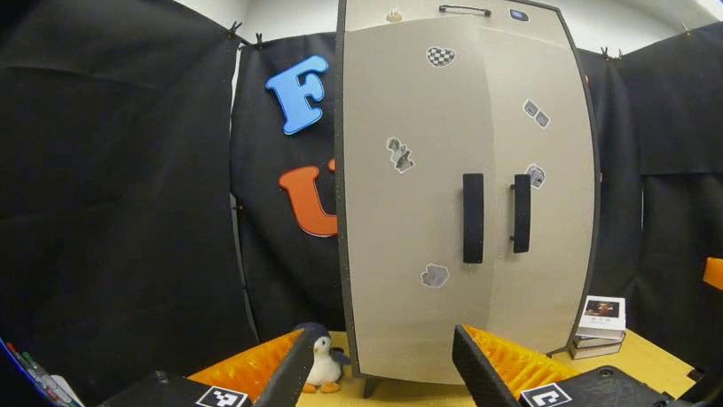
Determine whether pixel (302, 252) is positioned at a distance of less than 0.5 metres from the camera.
no
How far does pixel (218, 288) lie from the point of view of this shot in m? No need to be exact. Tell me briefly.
Close to 0.94 metres.
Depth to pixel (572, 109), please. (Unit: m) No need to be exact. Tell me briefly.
Roughly 0.39 metres.
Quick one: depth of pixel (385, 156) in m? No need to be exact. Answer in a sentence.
I'd estimate 0.44 metres.
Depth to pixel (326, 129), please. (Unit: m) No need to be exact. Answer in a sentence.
Pixel (326, 129) sits about 1.08 metres away.
